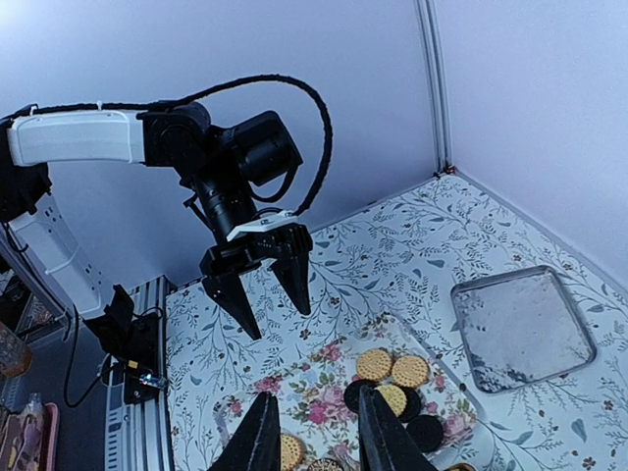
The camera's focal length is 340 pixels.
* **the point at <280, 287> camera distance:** 594 millimeters.
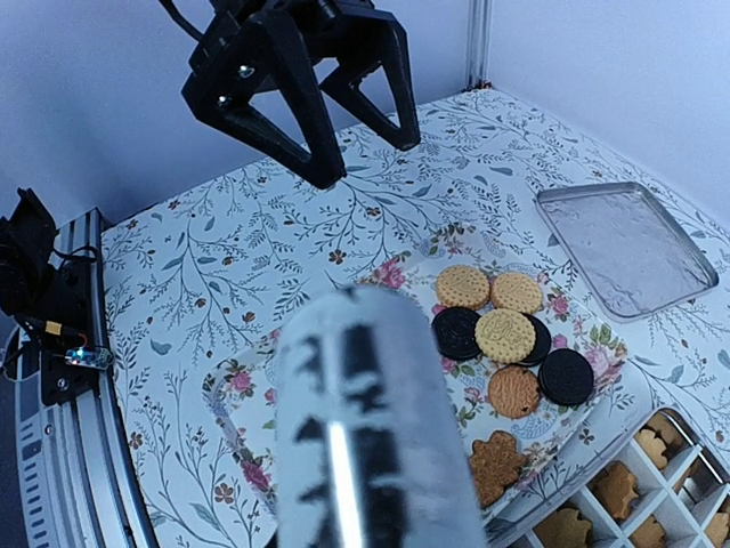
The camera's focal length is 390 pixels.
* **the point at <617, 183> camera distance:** 426 millimeters.
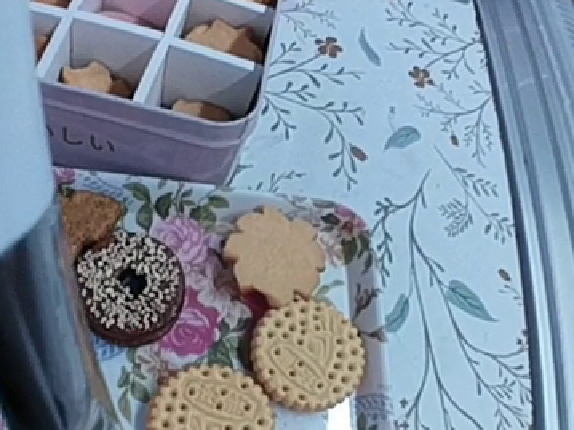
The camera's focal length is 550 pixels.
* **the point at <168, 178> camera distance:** 231 millimeters.
